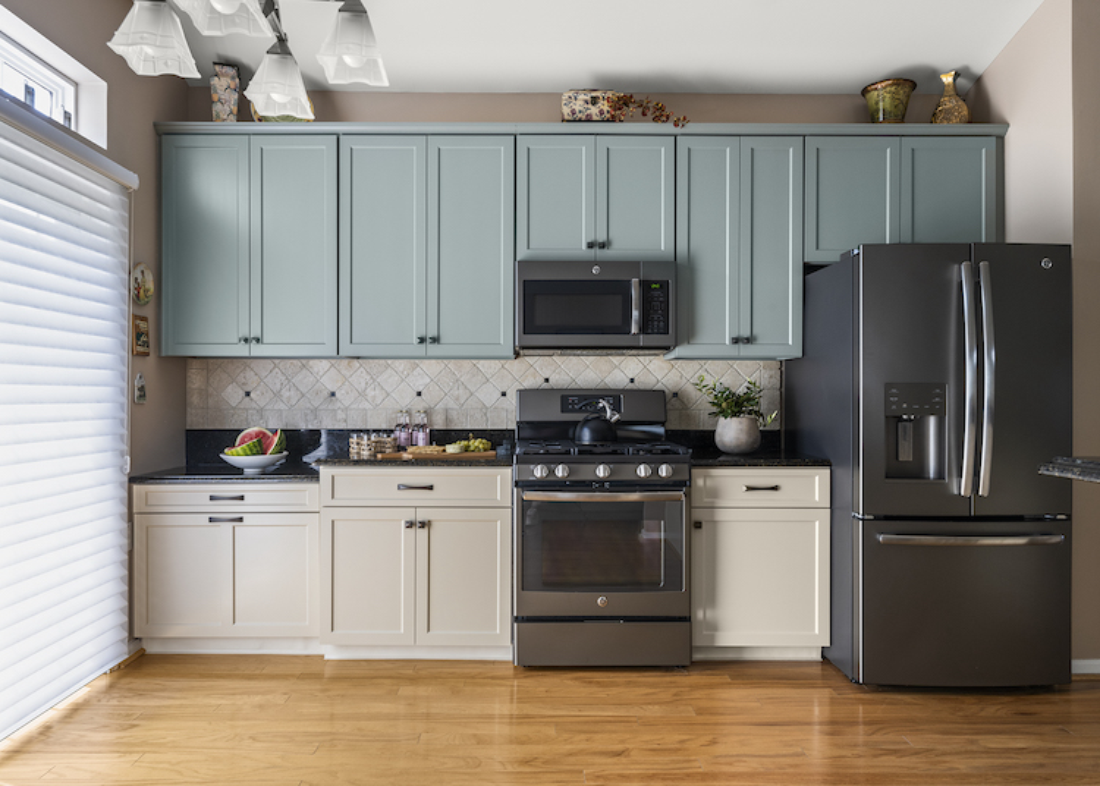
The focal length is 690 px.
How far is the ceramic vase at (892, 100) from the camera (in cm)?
325.2
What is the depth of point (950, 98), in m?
3.24
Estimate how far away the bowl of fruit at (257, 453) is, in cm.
313.1
